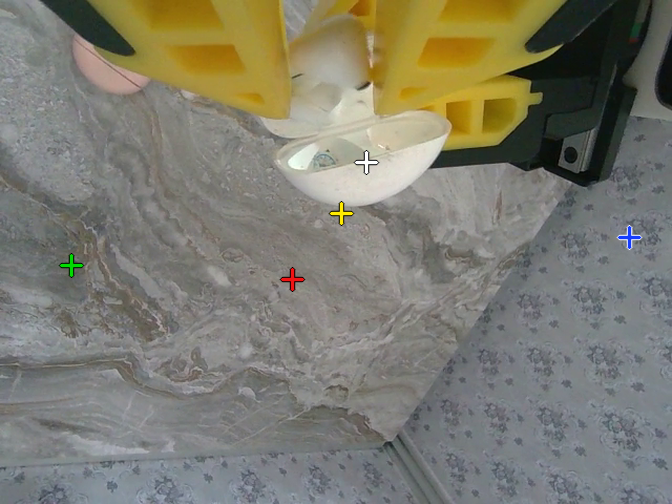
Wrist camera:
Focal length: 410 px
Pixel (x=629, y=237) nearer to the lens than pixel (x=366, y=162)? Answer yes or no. No
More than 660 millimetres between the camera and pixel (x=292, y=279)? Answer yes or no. No
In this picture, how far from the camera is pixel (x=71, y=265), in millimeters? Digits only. 342
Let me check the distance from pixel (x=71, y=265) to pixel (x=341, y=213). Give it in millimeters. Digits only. 254
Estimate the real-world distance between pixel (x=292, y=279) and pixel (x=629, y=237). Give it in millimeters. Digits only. 478
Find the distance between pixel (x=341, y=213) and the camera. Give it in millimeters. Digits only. 438
